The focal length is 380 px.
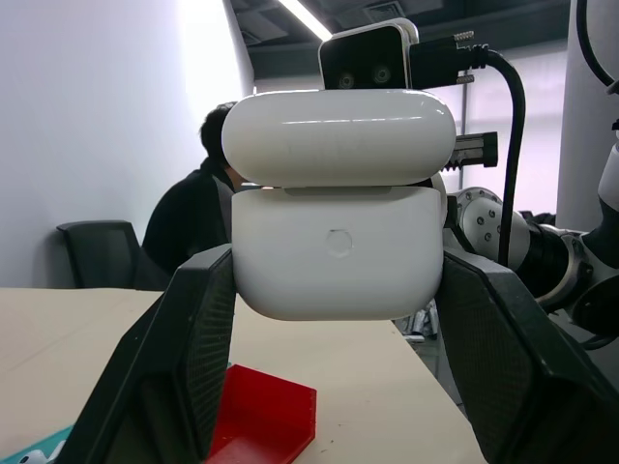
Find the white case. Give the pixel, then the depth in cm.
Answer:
[338, 261], 8.6 cm

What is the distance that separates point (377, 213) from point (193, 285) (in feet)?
0.143

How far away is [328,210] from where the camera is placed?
0.087 metres

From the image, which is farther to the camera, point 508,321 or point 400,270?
point 400,270

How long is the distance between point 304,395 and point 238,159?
0.774 ft

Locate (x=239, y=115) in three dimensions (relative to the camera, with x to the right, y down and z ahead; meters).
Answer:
(-0.014, -0.025, 0.080)

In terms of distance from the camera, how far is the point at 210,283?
75 mm

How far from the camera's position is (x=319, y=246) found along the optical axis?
0.284 feet

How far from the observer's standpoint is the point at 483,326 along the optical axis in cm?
6.9

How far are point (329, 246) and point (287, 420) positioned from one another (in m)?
0.234

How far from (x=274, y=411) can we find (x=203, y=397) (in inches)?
9.35

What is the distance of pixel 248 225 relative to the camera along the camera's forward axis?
0.292 ft

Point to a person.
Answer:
(198,204)

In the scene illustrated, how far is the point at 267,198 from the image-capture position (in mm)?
90

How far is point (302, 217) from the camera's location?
87 millimetres

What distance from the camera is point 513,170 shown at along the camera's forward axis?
7.62 inches

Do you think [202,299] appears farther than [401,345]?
No

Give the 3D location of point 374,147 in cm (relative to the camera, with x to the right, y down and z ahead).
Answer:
(1.4, -1.8, 7.8)

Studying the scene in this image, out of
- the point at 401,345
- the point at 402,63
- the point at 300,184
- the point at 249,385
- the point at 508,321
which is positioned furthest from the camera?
the point at 401,345
